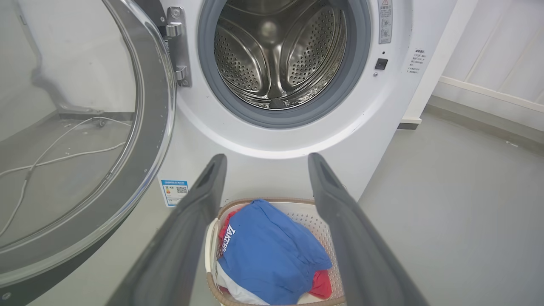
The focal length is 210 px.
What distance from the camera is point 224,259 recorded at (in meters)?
0.444

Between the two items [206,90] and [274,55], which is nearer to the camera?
[206,90]

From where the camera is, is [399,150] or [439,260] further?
[399,150]

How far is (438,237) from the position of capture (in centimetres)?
66.7

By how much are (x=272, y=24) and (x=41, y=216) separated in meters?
0.761

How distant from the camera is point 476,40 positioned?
1367mm

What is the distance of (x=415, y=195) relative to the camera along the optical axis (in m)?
0.815

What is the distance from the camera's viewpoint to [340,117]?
511 mm

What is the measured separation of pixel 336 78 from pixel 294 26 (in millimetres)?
377

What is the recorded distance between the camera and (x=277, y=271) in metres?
0.437

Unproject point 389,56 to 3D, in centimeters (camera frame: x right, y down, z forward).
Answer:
(25.0, -19.1, 43.0)

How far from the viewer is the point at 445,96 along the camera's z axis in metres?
1.645

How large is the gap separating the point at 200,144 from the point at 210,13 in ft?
0.909

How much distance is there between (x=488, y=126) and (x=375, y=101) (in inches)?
61.33

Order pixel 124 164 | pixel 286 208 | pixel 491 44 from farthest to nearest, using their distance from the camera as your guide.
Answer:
pixel 491 44 → pixel 286 208 → pixel 124 164

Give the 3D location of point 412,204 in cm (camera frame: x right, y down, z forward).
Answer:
(54.1, 21.5, 78.0)

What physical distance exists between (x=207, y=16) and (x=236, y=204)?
0.409 metres

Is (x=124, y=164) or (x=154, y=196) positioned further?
(x=154, y=196)

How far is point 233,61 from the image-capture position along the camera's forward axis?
2.540ft

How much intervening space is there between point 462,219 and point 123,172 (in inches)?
41.10

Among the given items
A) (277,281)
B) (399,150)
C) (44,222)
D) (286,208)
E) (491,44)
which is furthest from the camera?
(491,44)

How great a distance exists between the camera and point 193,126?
18.78 inches

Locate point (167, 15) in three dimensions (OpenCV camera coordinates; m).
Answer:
(-0.183, -0.236, 0.362)
